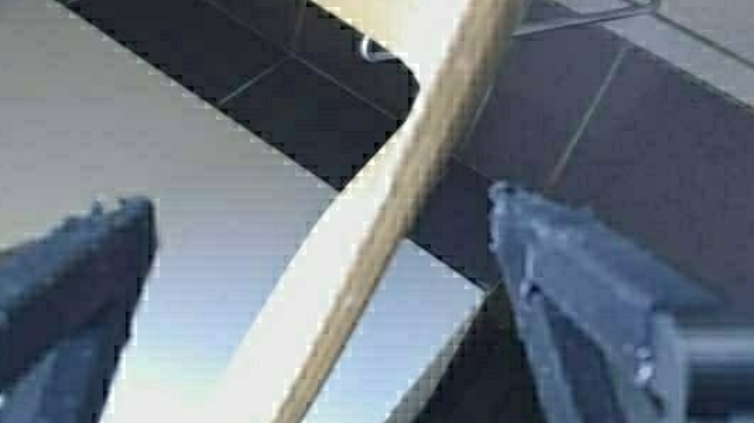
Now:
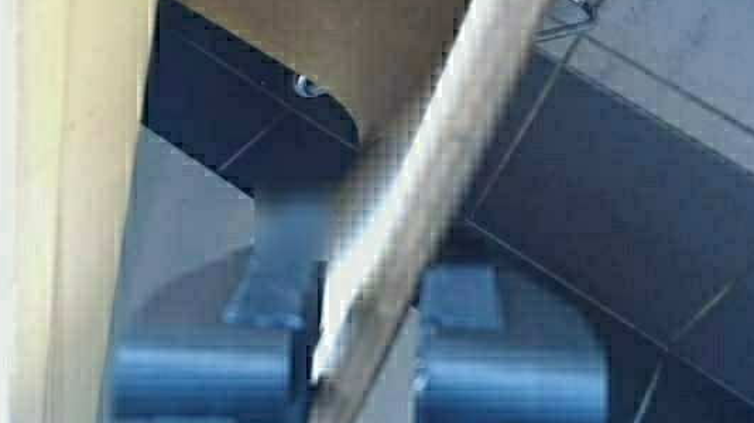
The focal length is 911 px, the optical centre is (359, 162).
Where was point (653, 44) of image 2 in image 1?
[741, 29]
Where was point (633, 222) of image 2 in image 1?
[728, 210]
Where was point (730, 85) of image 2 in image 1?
out of view
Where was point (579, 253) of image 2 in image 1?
[674, 243]
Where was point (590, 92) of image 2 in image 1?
[680, 80]
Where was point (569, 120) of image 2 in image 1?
[660, 109]
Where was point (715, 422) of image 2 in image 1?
out of view
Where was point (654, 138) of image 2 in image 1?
[746, 124]
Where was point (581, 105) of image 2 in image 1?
[670, 93]
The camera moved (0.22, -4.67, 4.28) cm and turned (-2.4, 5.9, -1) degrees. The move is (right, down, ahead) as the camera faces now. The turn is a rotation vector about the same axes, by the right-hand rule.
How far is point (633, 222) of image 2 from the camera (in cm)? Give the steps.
In image 1: (728, 210)
Lens distortion: small
Without the rotation = (728, 210) rotated by (2.4, -5.9, 1) degrees = (622, 176)
Parallax in y = 176 − 222 = -46 px
Pixels from centre = 176 − 162 = 14 px
Depth = (focal length × move down − pixels from centre × move ahead) / parallax = (911 × (-4.67) − 14 × 4.28) / (-46) = (-4254.37 − 59.92) / (-46) = -4314.29 / (-46) = 93.8 cm
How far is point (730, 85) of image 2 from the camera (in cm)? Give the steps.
In image 1: out of view, so can't triangulate
Depth by eye ≈ 83.6 cm
